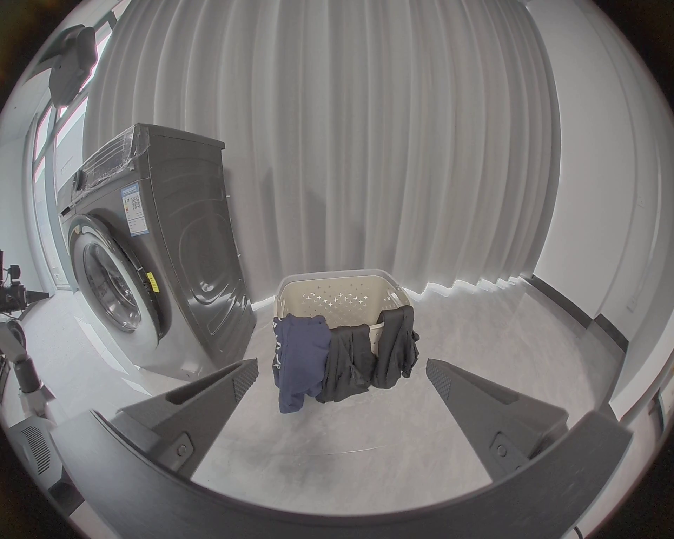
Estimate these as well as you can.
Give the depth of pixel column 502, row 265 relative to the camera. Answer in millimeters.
1072mm
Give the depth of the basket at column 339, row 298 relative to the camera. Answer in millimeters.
696mm
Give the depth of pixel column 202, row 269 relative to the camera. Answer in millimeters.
468mm
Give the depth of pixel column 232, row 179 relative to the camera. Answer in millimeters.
706mm
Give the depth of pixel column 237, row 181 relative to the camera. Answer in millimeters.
726mm
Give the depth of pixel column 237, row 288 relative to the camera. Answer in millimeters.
700mm
